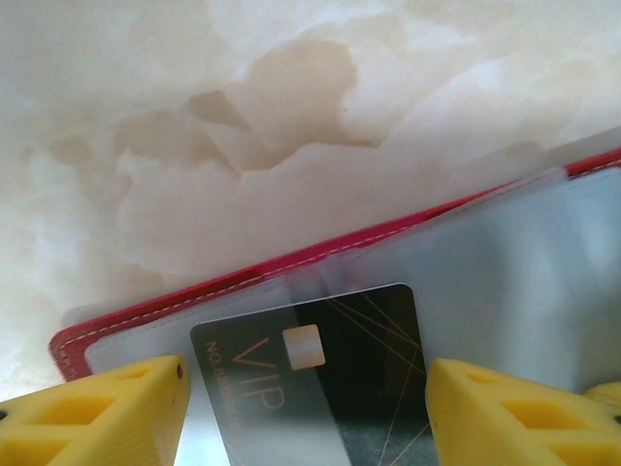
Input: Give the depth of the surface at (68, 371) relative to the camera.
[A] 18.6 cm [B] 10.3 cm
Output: [B]
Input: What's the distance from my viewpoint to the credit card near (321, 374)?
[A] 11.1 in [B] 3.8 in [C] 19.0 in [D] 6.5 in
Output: [B]
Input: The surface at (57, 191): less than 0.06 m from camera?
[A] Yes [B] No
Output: [B]
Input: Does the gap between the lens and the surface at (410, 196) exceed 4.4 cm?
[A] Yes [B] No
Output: [A]
